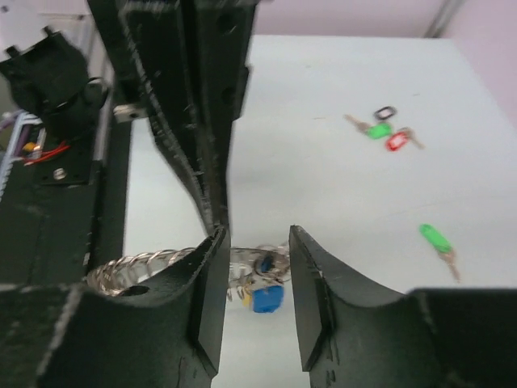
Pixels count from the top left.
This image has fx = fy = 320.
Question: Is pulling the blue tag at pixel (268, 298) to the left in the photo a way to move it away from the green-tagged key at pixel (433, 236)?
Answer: yes

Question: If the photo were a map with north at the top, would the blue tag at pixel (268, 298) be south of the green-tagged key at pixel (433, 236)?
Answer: yes

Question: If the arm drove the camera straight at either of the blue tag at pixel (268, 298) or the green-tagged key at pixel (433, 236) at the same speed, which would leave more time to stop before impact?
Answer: the green-tagged key

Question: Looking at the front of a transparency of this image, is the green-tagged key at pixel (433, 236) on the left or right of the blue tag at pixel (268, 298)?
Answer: right

